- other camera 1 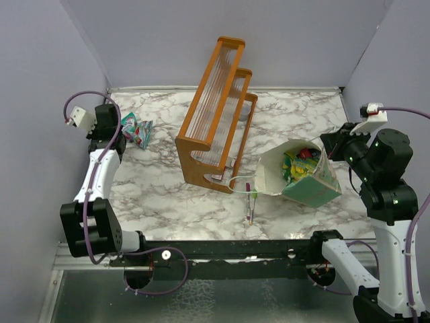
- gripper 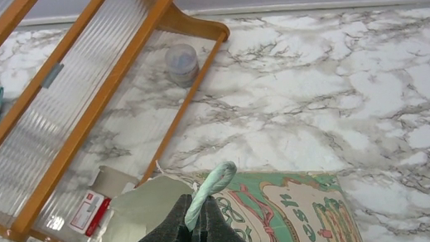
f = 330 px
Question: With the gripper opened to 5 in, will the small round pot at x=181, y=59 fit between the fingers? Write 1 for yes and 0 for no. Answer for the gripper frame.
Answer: 1

